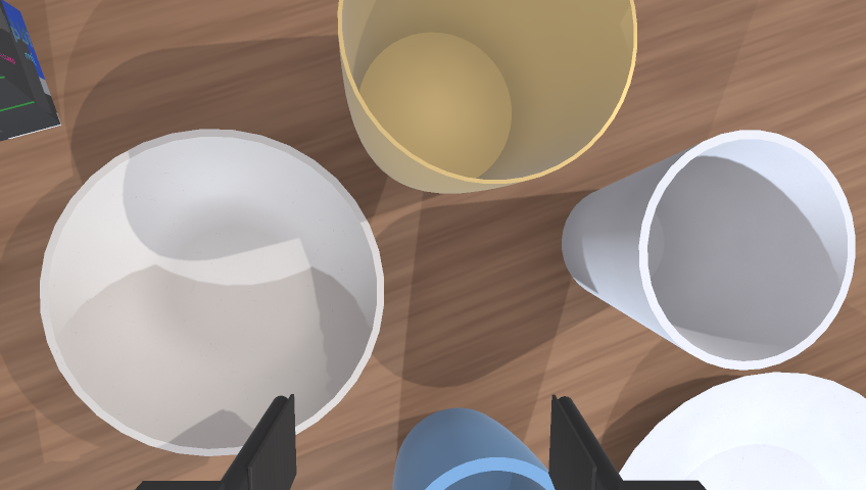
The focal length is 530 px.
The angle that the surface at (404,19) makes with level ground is 85 deg.
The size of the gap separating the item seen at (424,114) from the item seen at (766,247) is 3 centimetres.
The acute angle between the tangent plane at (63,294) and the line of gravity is 29 deg.
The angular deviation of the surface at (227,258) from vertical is 90 deg.
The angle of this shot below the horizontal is 81 deg.
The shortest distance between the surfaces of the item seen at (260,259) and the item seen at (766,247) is 9 centimetres.
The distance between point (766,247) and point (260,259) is 21 centimetres.
